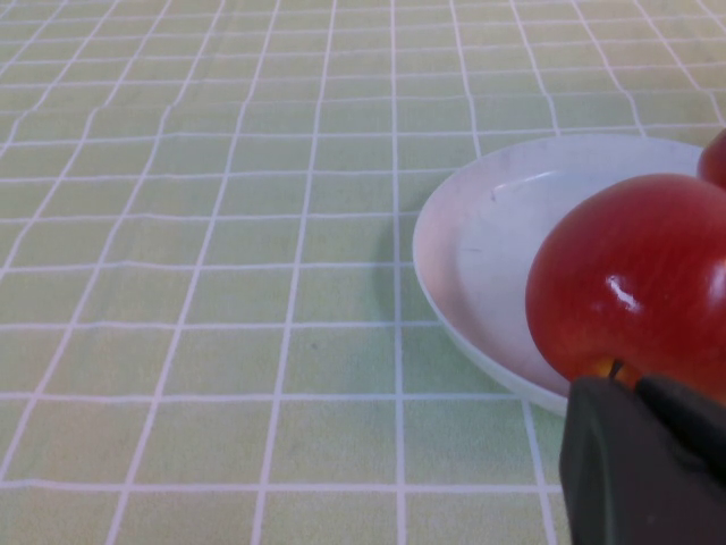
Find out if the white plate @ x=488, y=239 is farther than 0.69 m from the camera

no

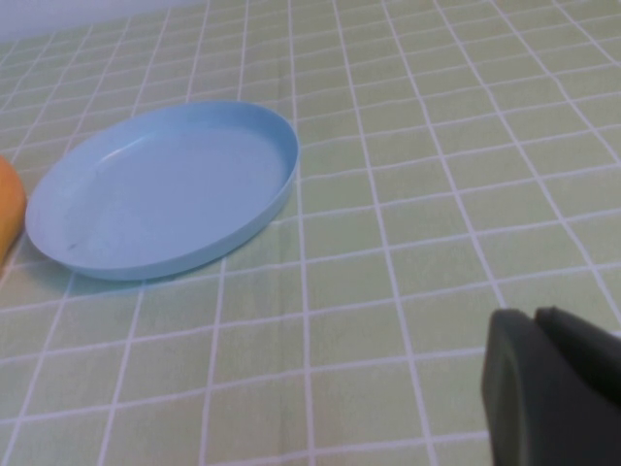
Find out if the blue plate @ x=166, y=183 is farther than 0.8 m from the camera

no

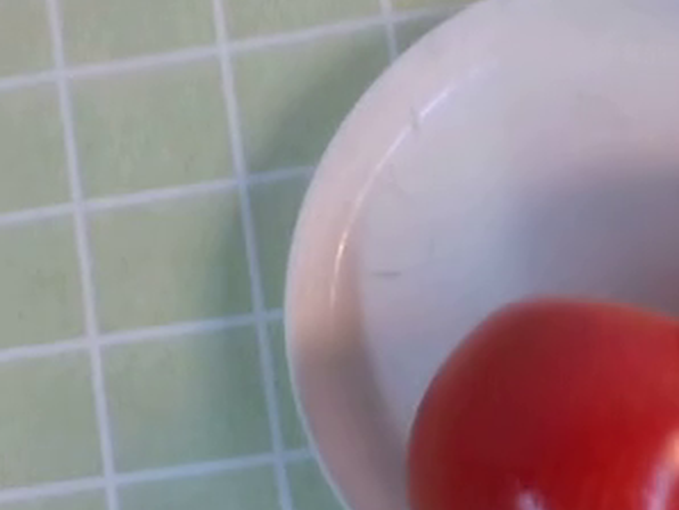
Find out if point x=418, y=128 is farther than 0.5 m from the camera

no

